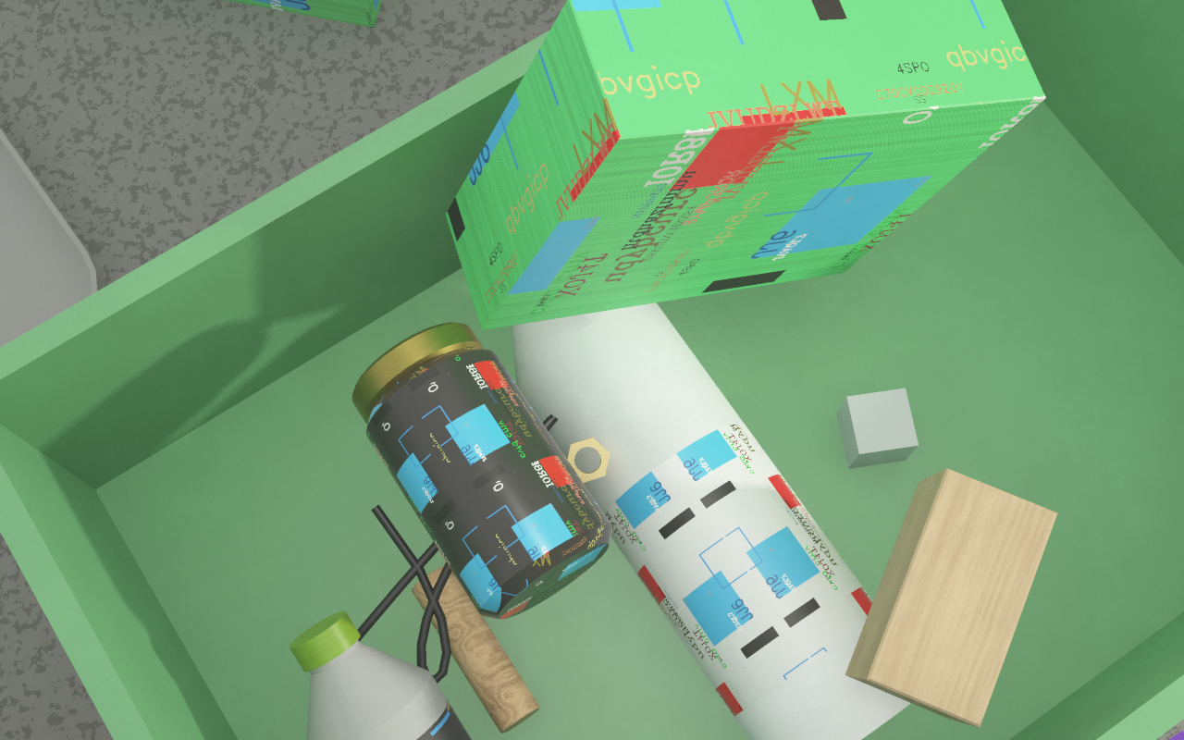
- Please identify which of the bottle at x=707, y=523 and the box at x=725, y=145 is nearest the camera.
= box
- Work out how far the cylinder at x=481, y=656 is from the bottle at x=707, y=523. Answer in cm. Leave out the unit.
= 13.8
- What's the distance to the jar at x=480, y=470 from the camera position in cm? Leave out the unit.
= 61.8
